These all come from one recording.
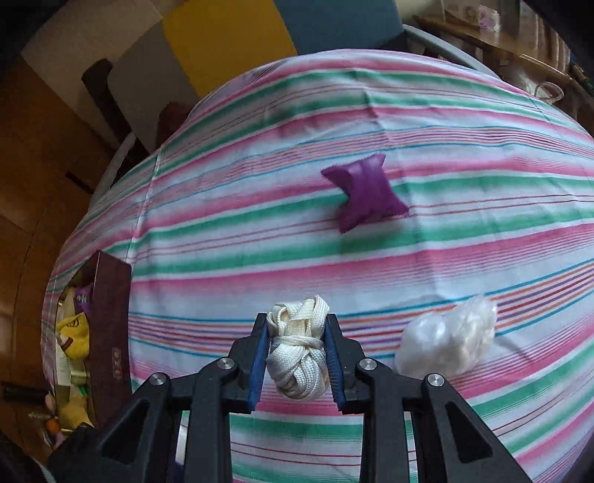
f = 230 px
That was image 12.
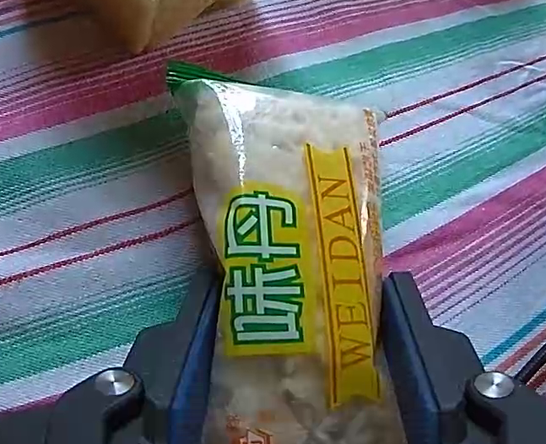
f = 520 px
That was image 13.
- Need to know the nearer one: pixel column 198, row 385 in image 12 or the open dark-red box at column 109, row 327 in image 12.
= pixel column 198, row 385 in image 12
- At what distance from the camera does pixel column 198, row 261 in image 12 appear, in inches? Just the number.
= 8.2
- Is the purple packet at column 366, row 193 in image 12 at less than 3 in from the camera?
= No
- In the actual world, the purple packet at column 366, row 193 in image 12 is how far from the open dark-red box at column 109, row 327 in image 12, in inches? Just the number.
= 11.2
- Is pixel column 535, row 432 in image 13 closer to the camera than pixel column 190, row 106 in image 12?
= Yes
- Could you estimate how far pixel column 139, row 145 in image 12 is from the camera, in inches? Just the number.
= 29.9
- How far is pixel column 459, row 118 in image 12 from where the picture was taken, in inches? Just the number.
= 6.9
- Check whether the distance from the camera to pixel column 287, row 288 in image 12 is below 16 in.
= Yes
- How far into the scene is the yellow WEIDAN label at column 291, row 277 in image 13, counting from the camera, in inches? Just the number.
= 4.1
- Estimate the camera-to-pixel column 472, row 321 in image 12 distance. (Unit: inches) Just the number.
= 3.6
